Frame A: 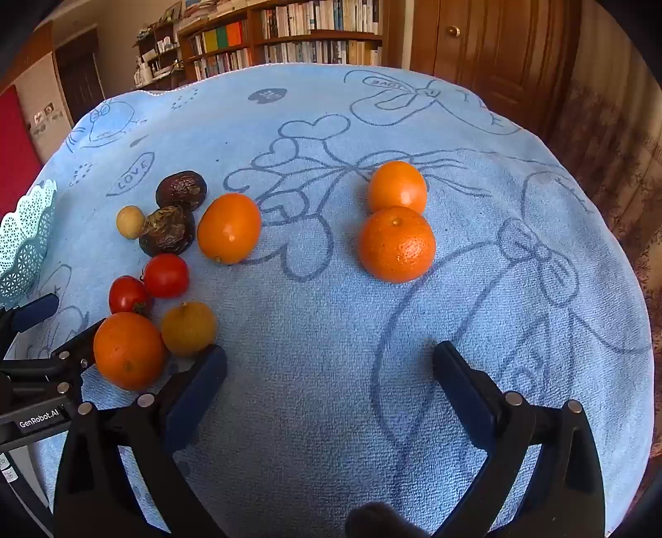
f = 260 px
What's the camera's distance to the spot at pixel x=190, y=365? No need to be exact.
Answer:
0.11m.
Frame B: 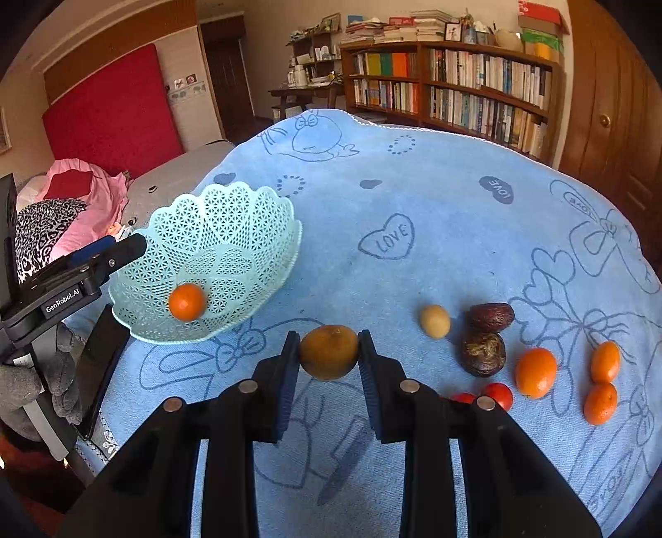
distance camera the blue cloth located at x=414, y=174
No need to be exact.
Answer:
0.38m.
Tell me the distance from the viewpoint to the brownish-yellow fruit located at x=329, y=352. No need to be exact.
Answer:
0.10m.
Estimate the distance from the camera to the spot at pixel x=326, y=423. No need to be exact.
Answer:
0.16m.
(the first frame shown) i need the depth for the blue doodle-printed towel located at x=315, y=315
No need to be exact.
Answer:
0.12m.
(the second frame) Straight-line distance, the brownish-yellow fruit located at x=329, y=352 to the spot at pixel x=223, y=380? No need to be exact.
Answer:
0.13m.
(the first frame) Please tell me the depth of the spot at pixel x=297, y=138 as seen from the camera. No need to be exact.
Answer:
0.22m.
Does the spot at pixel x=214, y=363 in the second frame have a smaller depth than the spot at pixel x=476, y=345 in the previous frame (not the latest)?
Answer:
No.
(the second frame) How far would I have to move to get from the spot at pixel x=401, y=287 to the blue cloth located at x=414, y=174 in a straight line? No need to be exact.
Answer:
0.23m.
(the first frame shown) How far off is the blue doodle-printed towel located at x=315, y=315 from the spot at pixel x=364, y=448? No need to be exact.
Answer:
0.07m.
